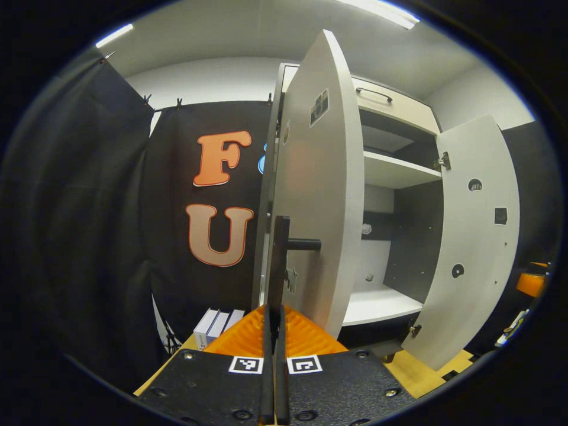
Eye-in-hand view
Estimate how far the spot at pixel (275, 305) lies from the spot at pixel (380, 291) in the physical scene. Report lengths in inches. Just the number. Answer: 25
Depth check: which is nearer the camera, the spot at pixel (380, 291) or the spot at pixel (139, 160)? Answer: spot at pixel (380, 291)
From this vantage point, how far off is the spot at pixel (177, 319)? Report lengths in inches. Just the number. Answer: 31
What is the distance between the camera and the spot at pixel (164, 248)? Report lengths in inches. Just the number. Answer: 32
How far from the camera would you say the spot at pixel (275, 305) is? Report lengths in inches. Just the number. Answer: 5
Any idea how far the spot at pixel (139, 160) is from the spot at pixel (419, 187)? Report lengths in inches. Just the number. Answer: 51
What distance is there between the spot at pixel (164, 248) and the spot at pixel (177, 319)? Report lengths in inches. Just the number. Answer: 19
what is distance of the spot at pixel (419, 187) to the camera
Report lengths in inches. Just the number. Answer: 21
